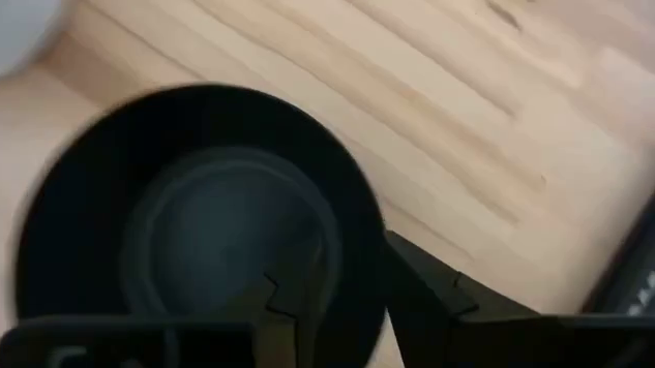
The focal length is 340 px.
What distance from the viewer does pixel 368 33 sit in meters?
0.21

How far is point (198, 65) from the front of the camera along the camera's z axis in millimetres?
204

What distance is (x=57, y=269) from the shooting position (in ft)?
0.48

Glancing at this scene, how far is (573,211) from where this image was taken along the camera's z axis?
20.1 centimetres

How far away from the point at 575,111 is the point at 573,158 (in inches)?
1.17

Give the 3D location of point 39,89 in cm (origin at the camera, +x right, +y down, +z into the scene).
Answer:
(-17.5, -5.8, 20.1)

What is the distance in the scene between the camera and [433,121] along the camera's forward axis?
0.20 meters

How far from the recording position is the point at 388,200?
7.80 inches

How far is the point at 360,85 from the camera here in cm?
20.6

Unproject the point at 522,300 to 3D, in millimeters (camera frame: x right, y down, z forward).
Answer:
(113, 68, 194)

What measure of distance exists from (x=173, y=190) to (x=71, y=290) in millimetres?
62

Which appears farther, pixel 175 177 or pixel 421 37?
pixel 421 37

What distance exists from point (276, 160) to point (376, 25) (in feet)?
0.36

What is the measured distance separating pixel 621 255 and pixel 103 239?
285 mm

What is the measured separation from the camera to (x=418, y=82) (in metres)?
0.21

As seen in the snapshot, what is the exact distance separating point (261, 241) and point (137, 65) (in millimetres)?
134

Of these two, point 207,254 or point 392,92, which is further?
point 392,92

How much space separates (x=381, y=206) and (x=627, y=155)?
0.507 ft

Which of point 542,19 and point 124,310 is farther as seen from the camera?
point 542,19

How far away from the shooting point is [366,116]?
204mm

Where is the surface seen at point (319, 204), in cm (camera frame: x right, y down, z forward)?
(-0.4, 1.0, 17.3)
